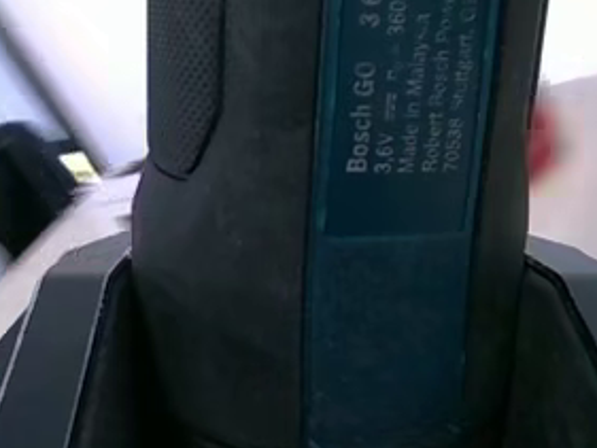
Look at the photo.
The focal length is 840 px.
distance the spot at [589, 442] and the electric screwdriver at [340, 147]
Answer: 1.2 in
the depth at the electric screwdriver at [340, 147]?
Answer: 2.5 in
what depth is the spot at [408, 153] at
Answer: 2.6 in
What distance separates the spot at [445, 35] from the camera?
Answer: 2.5 in
